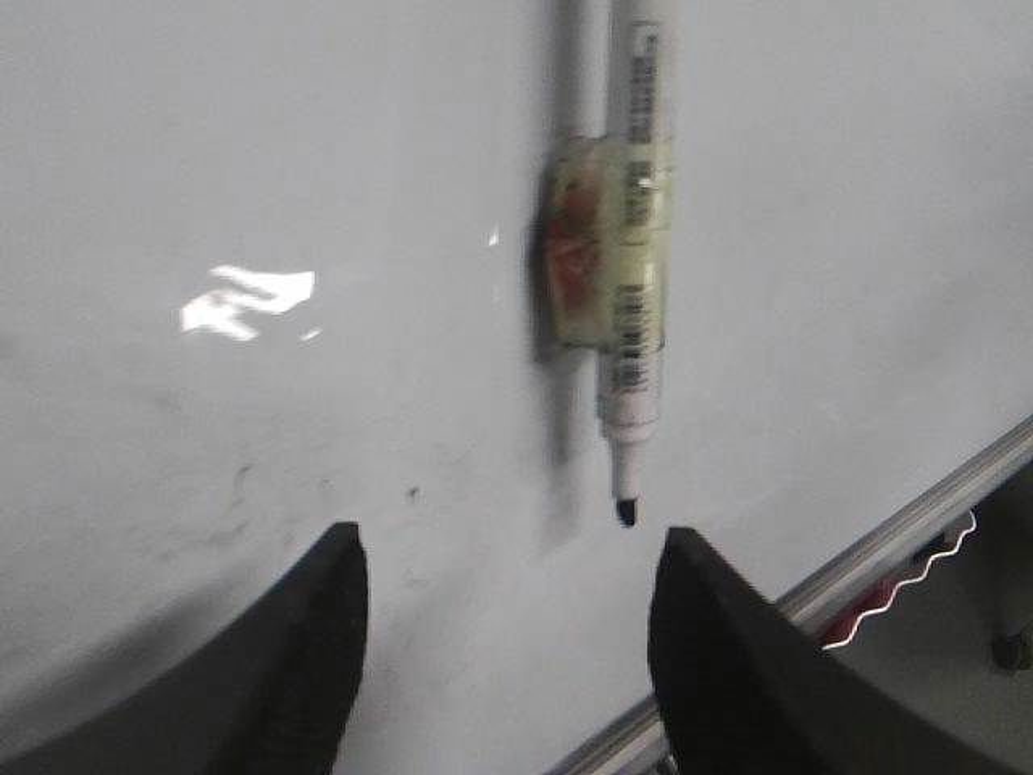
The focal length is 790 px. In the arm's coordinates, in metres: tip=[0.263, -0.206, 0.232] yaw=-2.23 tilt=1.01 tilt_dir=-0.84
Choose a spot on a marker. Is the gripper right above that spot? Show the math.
Marker: at (636, 273)
Going straight down, the gripper lands at: (403, 700)
Error right in the picture ≈ 0.025 m
Error up in the picture ≈ 0.069 m
Picture right, in the arm's axes = (cos(yaw), sin(yaw)) = (cos(-2.23), sin(-2.23)) = (-0.612, -0.790)
Picture up, in the arm's axes = (-sin(yaw), cos(yaw)) = (0.790, -0.612)
Move = error right * picture right + error up * picture up = 0.025 * (-0.612, -0.790) + 0.069 * (0.790, -0.612) = (0.039, -0.062) m
Goal = tip + move = (0.263, -0.206) + (0.039, -0.062) = (0.302, -0.268) m
Distance to move = sqrt(0.039^2 + (-0.062)^2) = 0.073 m
Lined up (within 0.02 m)? 0.073 >= 0.02, so no
